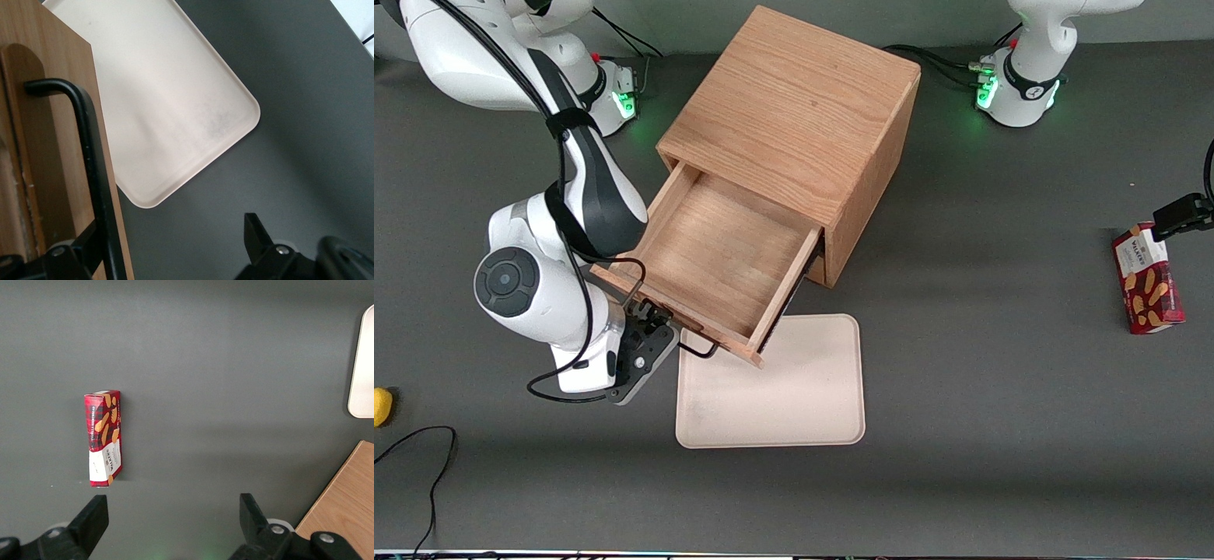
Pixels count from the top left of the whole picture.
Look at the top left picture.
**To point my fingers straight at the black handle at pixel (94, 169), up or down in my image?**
Up

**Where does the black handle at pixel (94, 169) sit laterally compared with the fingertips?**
Left: 0.042 meters

